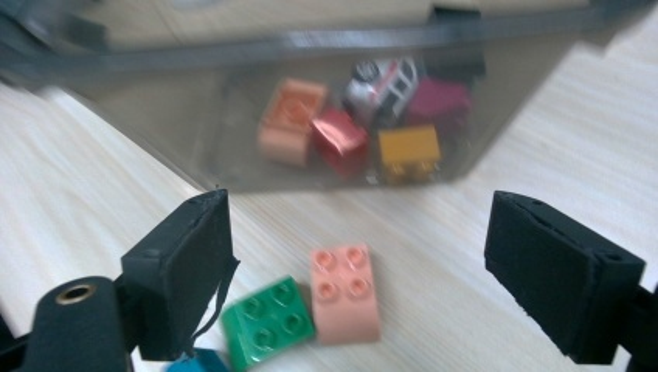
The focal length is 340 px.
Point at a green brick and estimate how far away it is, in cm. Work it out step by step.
Position in the image: (267, 321)
Endpoints: (227, 342), (304, 304)
Size in pixels = sqrt((304 - 227)^2 + (342 - 304)^2) = 86 px
True size ≈ 4.3 cm
Depth = focal length * true size / size in pixels = 340 * 4.3 / 86 = 17.0 cm
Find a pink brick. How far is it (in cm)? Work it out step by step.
Position in the image: (346, 293)
Endpoints: (338, 247), (349, 343)
Size in pixels = sqrt((349 - 338)^2 + (343 - 247)^2) = 97 px
True size ≈ 4.8 cm
Depth = focal length * true size / size in pixels = 340 * 4.8 / 97 = 16.8 cm
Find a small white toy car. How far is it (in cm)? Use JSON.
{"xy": [384, 86], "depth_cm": 12.8}
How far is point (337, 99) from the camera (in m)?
0.13
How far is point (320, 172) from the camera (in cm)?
19.9
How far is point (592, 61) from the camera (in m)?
0.25
